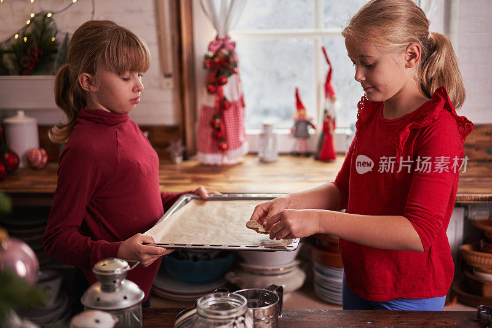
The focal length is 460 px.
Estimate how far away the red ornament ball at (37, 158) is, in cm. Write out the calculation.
Edges: (26, 158), (48, 158)
True size ~ 12.5 cm
Apparent size = 48 - 26 = 22 px
Distance from the camera = focal length * true size / apparent size = 460 * 12.5 / 22 = 261.4 cm
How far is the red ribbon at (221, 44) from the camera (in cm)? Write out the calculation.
Edges: (207, 46), (235, 43)
True size ~ 16.0 cm
Apparent size = sqrt((235 - 207)**2 + (46 - 43)**2) = 28 px
Distance from the camera = focal length * true size / apparent size = 460 * 16.0 / 28 = 262.9 cm
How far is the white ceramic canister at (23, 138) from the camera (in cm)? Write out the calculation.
Edges: (18, 110), (26, 166)
True size ~ 33.0 cm
Apparent size = sqrt((26 - 18)**2 + (166 - 110)**2) = 57 px
Distance from the camera = focal length * true size / apparent size = 460 * 33.0 / 57 = 266.3 cm
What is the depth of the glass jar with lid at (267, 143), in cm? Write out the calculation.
Edges: (267, 123), (267, 162)
True size ~ 23.5 cm
Apparent size = 162 - 123 = 39 px
Distance from the camera = focal length * true size / apparent size = 460 * 23.5 / 39 = 277.2 cm
